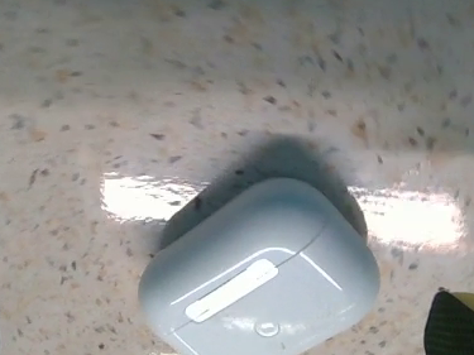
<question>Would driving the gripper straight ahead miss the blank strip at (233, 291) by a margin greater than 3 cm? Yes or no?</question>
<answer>No</answer>
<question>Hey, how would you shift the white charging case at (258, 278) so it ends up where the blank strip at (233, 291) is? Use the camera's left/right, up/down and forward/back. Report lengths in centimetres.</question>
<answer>0.6 cm left, 0.4 cm down, 0.2 cm forward</answer>
